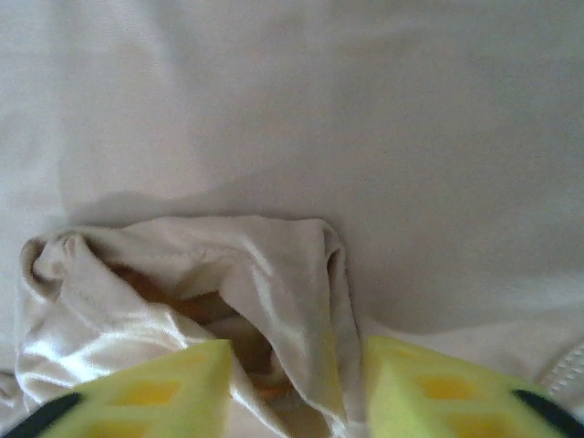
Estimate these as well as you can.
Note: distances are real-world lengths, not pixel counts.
1. How far do you reckon pixel column 43, row 276 is from pixel column 192, row 311?
5.6 centimetres
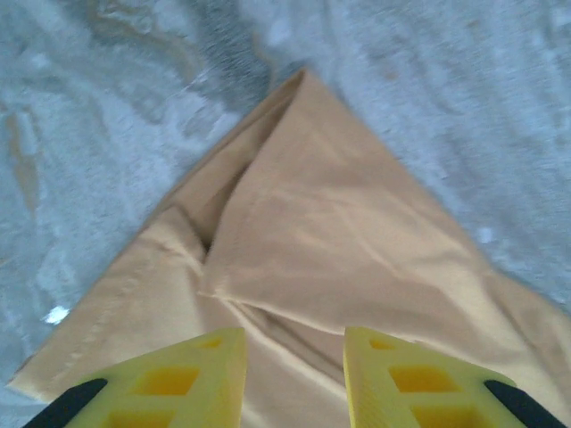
2. How far do you reckon pixel column 304, row 169 is from pixel column 20, row 144?
13.8 centimetres
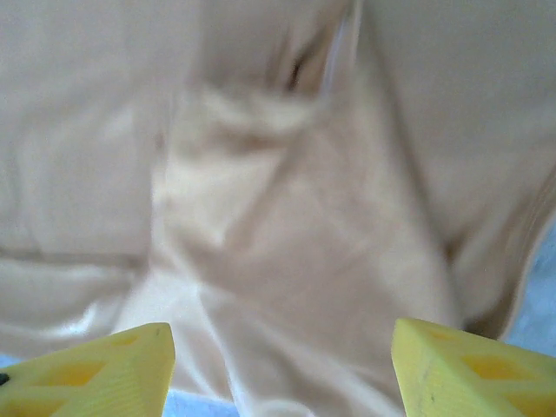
3. How far do you reckon pixel column 235, row 49 is from pixel column 401, row 370?
14.6 centimetres
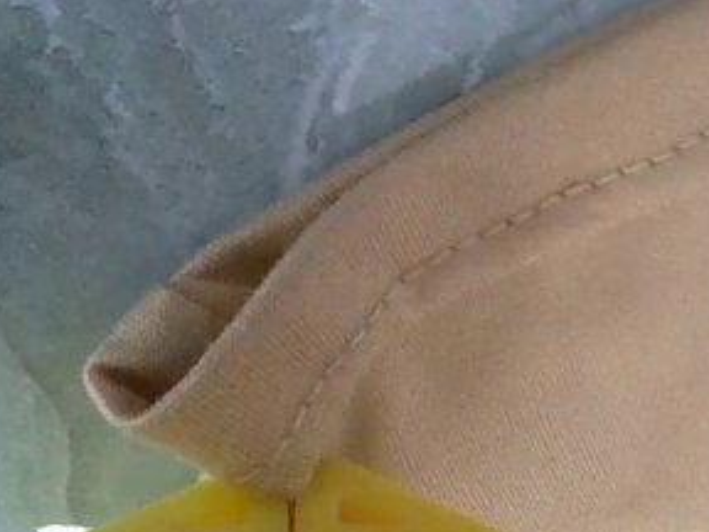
4. How far do you reckon pixel column 358, row 508 is from pixel column 62, row 57?
4.4 centimetres
